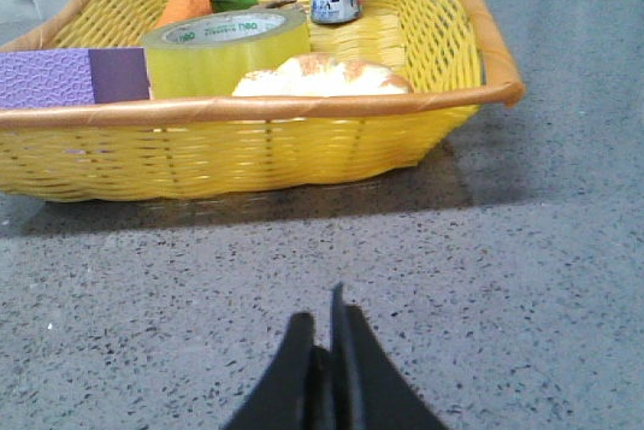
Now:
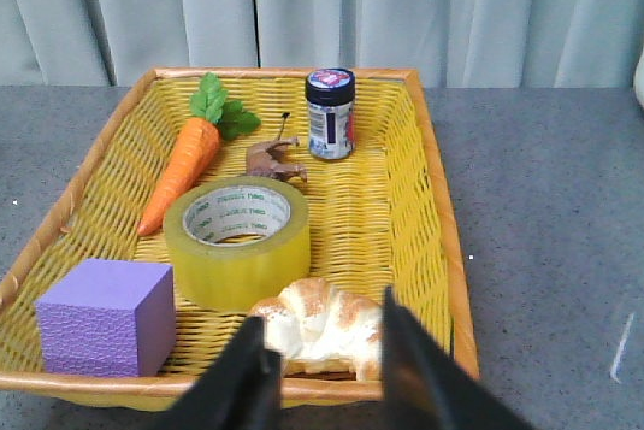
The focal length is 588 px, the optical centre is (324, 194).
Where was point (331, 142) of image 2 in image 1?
[335, 0]
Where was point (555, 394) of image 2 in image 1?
[620, 161]
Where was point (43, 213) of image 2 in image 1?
hidden
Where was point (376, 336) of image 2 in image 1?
[387, 82]
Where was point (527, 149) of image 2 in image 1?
[557, 10]
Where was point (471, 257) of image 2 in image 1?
hidden
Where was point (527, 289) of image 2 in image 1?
[573, 93]
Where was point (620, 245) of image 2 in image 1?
out of view
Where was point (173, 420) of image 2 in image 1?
on the gripper
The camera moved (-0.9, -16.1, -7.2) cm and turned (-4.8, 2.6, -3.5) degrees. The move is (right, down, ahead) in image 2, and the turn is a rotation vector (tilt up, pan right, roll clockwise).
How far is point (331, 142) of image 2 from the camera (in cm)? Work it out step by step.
In image 1: (335, 0)
Lens distortion: small
Corrected for the turn = (335, 0) rotated by (4.8, -2.6, 3.5) degrees = (322, -56)
Disparity in y = -56 - 142 = -198 px
Pixels from centre = -56 - 194 = -250 px
Depth = (focal length · move down - pixels from centre · move ahead) / disparity = (588 · (-16.1) - (-250) · (-7.2)) / (-198) = (-9466.8 - 1800) / (-198) = -11266.8 / (-198) = 56.9 cm
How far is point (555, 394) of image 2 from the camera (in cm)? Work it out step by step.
In image 1: (620, 161)
Lens distortion: small
Corrected for the turn = (620, 161) rotated by (4.8, -2.6, 3.5) degrees = (592, 130)
Disparity in y = 130 - 394 = -264 px
Pixels from centre = 130 - 194 = -64 px
Depth = (focal length · move down - pixels from centre · move ahead) / disparity = (588 · (-16.1) - (-64) · (-7.2)) / (-264) = (-9466.8 - 460.8) / (-264) = -9927.6 / (-264) = 37.6 cm
